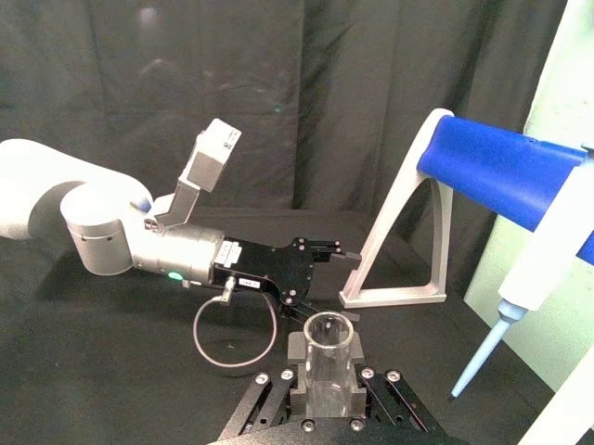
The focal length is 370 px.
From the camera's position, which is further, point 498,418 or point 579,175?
point 498,418

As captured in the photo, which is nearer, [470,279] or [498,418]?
[498,418]

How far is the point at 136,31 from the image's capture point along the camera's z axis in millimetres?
664

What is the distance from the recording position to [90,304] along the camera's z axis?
0.466m

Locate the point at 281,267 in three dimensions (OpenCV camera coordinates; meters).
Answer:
(-0.015, 0.045, 0.375)

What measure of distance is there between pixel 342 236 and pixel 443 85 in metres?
0.387

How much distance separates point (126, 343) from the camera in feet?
1.357

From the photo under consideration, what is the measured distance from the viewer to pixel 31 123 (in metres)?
0.720

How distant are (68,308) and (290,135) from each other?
0.516 metres

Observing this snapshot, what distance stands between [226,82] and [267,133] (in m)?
0.129

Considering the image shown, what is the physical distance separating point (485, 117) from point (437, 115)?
0.433m

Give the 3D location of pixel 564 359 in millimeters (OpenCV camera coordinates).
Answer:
(541, 274, 730)

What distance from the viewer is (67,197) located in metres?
0.345

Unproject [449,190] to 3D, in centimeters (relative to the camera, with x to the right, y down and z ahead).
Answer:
(20.0, -4.3, 47.4)

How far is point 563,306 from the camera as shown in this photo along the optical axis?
28.62 inches

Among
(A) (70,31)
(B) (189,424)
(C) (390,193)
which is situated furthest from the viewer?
(A) (70,31)

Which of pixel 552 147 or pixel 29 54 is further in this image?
pixel 29 54

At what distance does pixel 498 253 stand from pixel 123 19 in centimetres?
94.6

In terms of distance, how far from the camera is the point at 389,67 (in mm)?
746

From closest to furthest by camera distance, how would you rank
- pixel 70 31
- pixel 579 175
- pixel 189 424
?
pixel 579 175 → pixel 189 424 → pixel 70 31

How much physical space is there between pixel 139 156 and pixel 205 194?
0.517ft

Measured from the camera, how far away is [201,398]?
1.181 ft

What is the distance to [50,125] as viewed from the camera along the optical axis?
2.380 ft
